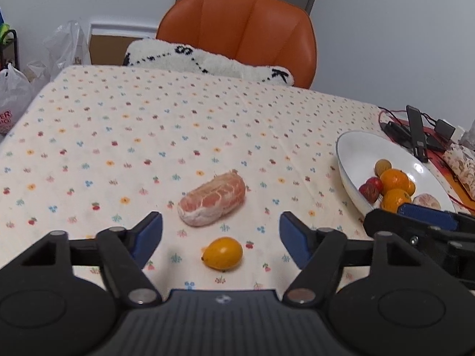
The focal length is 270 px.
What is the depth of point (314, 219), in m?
0.257
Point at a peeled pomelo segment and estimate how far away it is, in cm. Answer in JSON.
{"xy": [213, 199], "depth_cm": 21.8}
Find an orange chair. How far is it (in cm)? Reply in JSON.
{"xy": [244, 30], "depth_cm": 78.7}
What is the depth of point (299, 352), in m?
0.041
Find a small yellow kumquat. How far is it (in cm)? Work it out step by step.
Position in the image: (223, 253)
Opposite edges: (204, 248), (241, 258)
Apparent span = sqrt((241 - 204)^2 + (258 - 248)^2) = 38 px
Real span ≈ 2.8 cm
Distance from the camera = focal length * real span / apparent span = 270 * 2.8 / 38 = 19.9 cm
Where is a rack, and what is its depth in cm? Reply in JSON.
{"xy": [8, 40], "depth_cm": 114.0}
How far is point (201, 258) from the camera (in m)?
0.193
